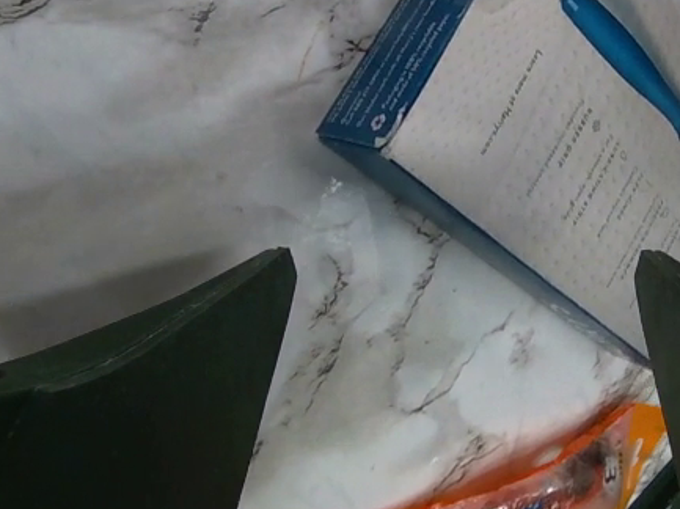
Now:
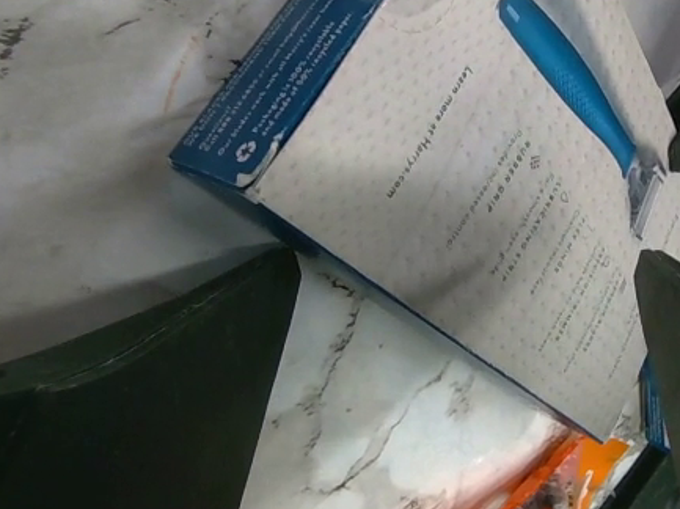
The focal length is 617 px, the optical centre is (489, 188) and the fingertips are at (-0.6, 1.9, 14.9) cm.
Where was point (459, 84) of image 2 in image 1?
[532, 64]
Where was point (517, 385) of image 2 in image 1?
[588, 317]
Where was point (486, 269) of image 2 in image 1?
[559, 214]
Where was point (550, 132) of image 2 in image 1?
[608, 101]
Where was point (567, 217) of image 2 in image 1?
[627, 172]
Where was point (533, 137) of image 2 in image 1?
[594, 105]
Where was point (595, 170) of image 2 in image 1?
[651, 132]
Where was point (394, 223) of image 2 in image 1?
[487, 175]
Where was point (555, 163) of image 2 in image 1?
[614, 126]
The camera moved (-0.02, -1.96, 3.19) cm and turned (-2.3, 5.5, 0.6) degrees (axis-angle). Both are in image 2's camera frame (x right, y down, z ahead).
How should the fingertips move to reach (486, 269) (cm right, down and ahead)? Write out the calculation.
In image 1: (559, 214)
Lens distortion: small
With the camera's turn undone = (559, 214) rotated by (2.3, -5.5, -0.6) degrees = (500, 189)
Disparity in y = 189 − 269 = -80 px
Pixels from centre = 189 − 188 = 1 px
Depth = (focal length × move down − pixels from centre × move ahead) / disparity = (617 × (-1.96) − 1 × 3.19) / (-80) = (-1209.32 − 3.19) / (-80) = -1212.51 / (-80) = 15.2 cm
Right of the camera = (x − centre x) × depth / focal length = (486 − 489) × 15.2 / 617 = -0.1 cm
Down from the camera = (y − centre y) × depth / focal length = (269 − 188) × 15.2 / 617 = 2.0 cm
Offset = (right, down, depth) − fingertips = (-0.1, 2.0, 15.2) − (-0.6, 1.9, 14.9) = (0.5, 0.1, 0.3) cm
Between the fingers? yes
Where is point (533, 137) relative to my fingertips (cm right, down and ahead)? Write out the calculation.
In image 1: (594, 105)
Lens distortion: small
With the camera's turn undone = (594, 105) rotated by (2.3, -5.5, -0.6) degrees = (533, 80)
Disparity in y = 80 − 137 = -57 px
Pixels from centre = 80 − 188 = -108 px
Depth = (focal length × move down − pixels from centre × move ahead) / disparity = (617 × (-1.96) − (-108) × 3.19) / (-57) = (-1209.32 − (-344.52)) / (-57) = -864.8 / (-57) = 15.2 cm
Right of the camera = (x − centre x) × depth / focal length = (533 − 489) × 15.2 / 617 = 1.1 cm
Down from the camera = (y − centre y) × depth / focal length = (137 − 188) × 15.2 / 617 = -1.3 cm
Offset = (right, down, depth) − fingertips = (1.1, -1.3, 15.2) − (-0.6, 1.9, 14.9) = (1.7, -3.2, 0.3) cm
Between the fingers? no
